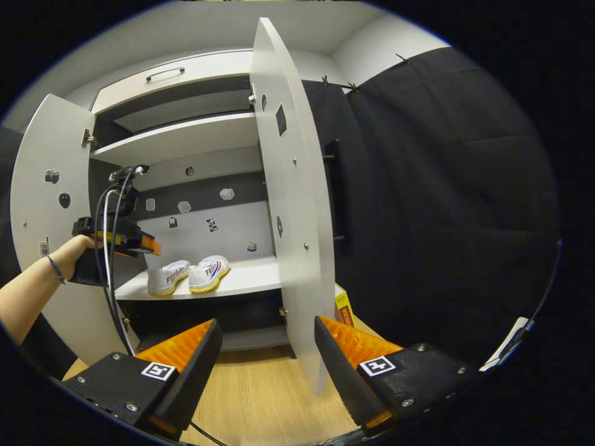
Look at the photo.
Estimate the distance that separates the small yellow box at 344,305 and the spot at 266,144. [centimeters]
Just about 49.3 cm.
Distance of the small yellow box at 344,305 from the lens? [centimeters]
Its depth is about 50.7 cm.
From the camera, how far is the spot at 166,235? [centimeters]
59.6 cm or so.
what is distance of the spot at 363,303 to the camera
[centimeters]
I'd say 108.5 cm.
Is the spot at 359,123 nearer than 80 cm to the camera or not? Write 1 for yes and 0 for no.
0
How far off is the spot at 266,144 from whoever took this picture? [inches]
It's roughly 12.6 in from the lens.
